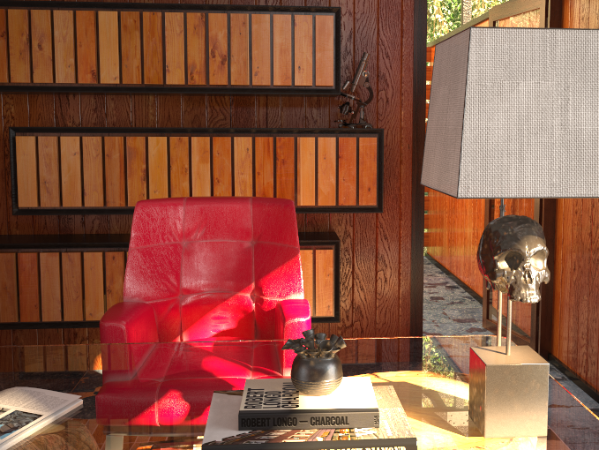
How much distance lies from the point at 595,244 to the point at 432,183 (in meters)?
2.27

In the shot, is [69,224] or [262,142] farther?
[69,224]

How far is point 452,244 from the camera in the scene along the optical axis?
624cm

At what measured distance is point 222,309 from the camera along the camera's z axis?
2840 mm

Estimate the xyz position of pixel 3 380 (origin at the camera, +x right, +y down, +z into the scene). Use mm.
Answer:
(-665, 350, 1820)

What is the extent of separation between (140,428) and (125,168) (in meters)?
2.18

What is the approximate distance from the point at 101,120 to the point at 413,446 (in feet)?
9.37

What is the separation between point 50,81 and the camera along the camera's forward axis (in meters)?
3.47

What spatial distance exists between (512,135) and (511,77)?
9 centimetres

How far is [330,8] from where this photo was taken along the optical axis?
3.48 meters

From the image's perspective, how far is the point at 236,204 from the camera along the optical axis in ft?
9.23

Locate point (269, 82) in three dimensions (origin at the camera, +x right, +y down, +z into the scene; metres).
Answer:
(-0.13, -0.64, 3.50)

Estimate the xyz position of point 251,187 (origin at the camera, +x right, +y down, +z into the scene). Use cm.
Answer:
(-21, -17, 355)

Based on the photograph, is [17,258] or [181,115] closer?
[17,258]

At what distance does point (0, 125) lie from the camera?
3.79 metres

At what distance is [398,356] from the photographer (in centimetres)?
196

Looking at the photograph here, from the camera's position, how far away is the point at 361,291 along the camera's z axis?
395 cm

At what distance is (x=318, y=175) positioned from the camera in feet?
11.7

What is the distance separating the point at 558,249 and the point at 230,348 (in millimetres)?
2381

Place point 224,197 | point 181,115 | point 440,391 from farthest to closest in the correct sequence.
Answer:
point 181,115, point 224,197, point 440,391

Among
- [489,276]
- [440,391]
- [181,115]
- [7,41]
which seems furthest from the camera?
[181,115]

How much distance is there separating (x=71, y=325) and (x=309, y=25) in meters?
1.72
